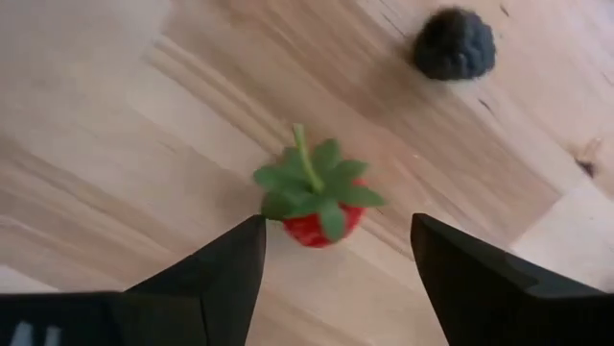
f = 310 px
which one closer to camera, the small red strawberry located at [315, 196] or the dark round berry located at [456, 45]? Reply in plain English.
The dark round berry is nearer the lens.
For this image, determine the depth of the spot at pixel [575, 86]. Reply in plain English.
Its depth is about 12.2 centimetres.
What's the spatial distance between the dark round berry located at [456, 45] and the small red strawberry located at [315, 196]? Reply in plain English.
approx 6.8 centimetres
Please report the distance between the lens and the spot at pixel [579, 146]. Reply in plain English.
That's 13.1 centimetres.
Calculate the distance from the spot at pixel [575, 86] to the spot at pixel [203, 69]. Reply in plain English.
It comes to 14.3 centimetres.
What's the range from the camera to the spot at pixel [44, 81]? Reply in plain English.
Looks like 10.7 centimetres.
